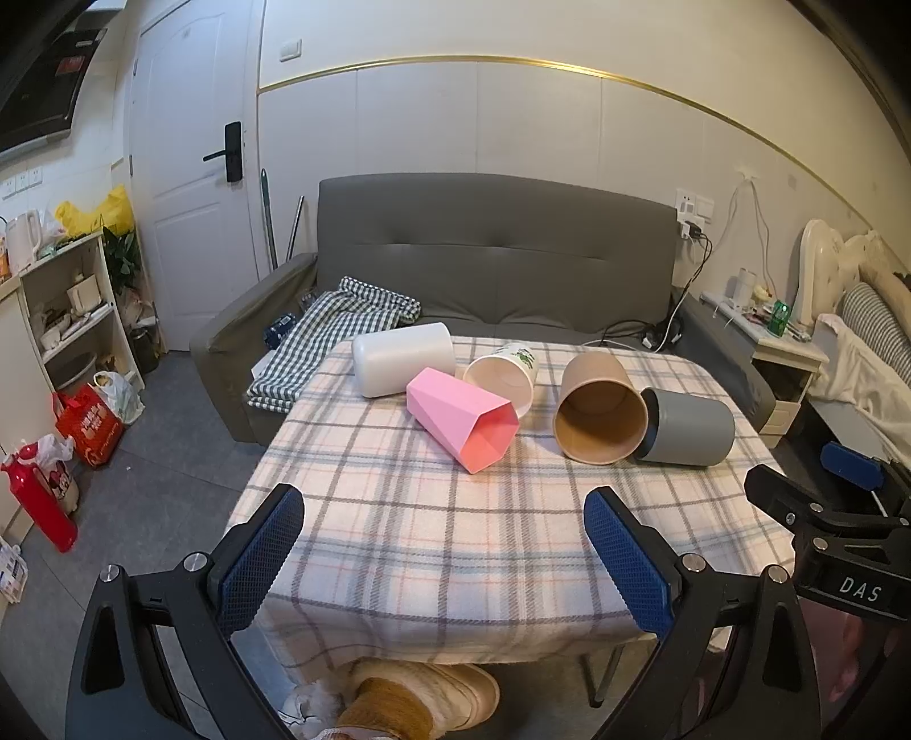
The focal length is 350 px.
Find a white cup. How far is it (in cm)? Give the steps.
Pixel: (390, 358)
Edge pixels: (354, 368), (453, 351)
Span in pixels = sqrt((453 - 354)^2 + (368 - 351)^2) = 100 px
Actual span: about 10.1 cm
Distance = focal length * actual span / span in pixels = 350 * 10.1 / 100 = 35.4 cm
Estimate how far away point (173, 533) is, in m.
0.699
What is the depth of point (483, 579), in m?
0.208
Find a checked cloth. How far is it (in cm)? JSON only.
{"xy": [356, 309], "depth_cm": 94.8}
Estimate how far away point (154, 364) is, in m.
1.392
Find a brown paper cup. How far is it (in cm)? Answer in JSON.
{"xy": [602, 414], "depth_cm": 34.2}
